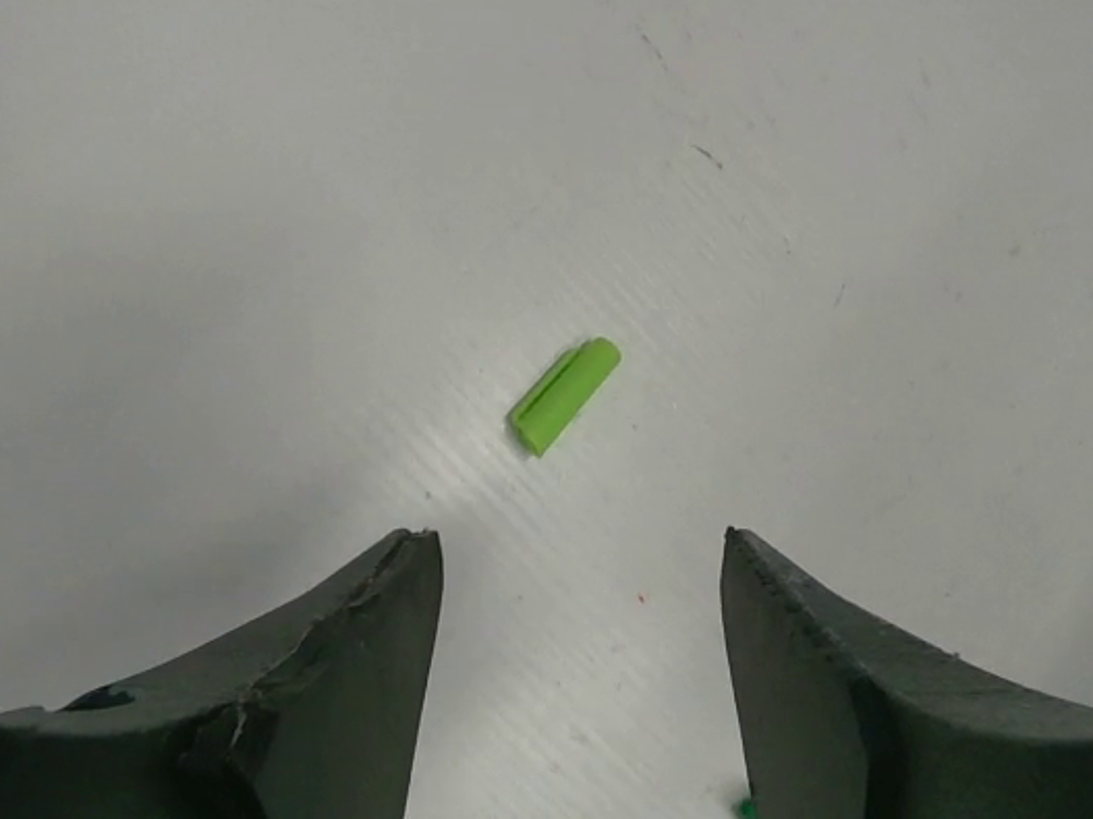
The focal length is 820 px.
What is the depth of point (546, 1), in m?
0.257
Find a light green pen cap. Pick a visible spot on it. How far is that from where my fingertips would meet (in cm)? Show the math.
Where the fingertips would meet: pixel (578, 548), depth ≈ 14.9 cm
Light green pen cap: pixel (583, 368), depth ≈ 24.9 cm
Ahead = object depth − fingertip depth = 24.9 − 14.9 = 10.0 cm
Right of the fingertips ≈ 0.2 cm
Down from the fingertips ≈ -4.3 cm
Total distance = √(ahead² + right² + down²) = √(10.0² + 0.2² + (-4.3)²) = 10.9 cm
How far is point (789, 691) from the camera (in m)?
0.101
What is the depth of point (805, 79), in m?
0.292
